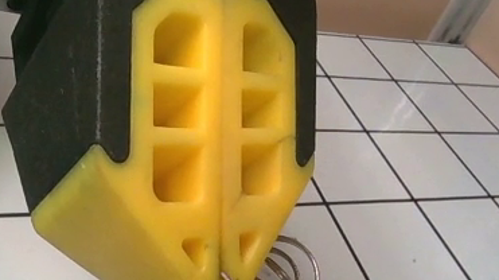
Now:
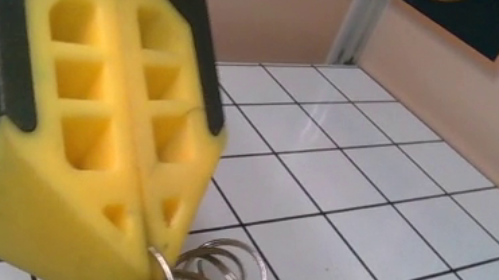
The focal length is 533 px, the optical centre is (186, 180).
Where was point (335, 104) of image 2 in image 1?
[436, 84]
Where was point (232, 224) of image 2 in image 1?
[314, 201]
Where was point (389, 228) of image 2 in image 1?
[488, 224]
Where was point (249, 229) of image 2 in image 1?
[333, 208]
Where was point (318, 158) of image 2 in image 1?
[412, 140]
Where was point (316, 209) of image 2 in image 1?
[407, 195]
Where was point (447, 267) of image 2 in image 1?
out of view
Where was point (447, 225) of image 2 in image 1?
out of view
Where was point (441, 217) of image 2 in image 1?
out of view
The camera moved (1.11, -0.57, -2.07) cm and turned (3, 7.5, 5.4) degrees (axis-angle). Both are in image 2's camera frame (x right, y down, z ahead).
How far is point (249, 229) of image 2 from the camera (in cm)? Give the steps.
Match in image 1: (333, 208)
Lens distortion: small
Corrected for the turn = (333, 208) rotated by (-3, -7.5, -5.4) degrees = (264, 225)
Shift in x = 264 - 249 = 15 px
Pixels from centre = 264 - 186 = 78 px
Depth = (focal length * move right - pixels from centre * move ahead) / shift = (533 * 1.11 - 78 * (-2.07)) / 15 = (591.63 - (-161.46)) / 15 = 753.09 / 15 = 50.2 cm
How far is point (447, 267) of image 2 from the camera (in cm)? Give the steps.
Match in image 1: out of view, so can't triangulate
Estimated depth ≈ 53.4 cm
